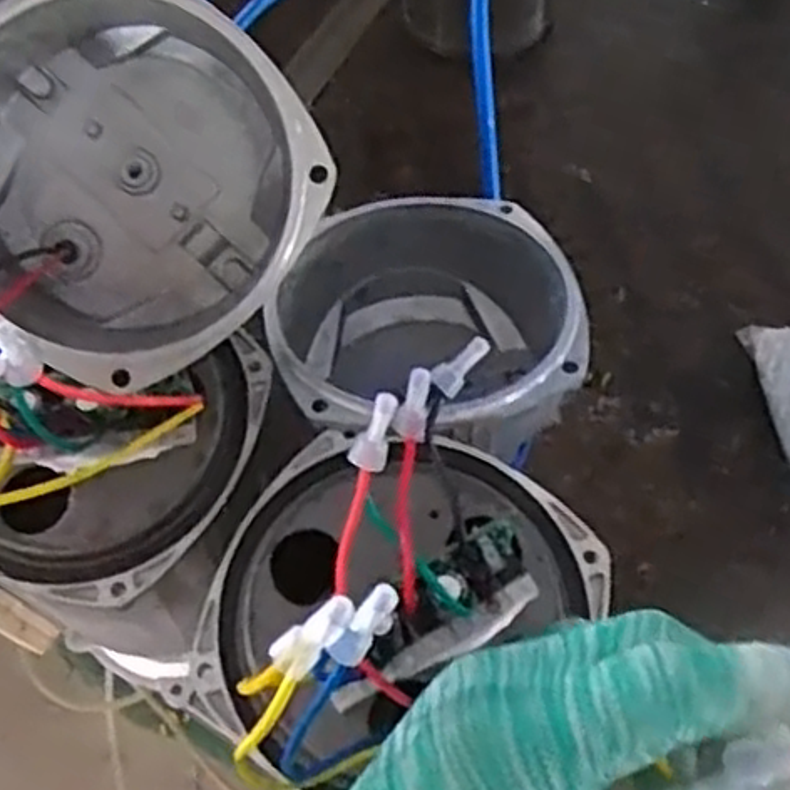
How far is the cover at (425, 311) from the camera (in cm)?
46.2
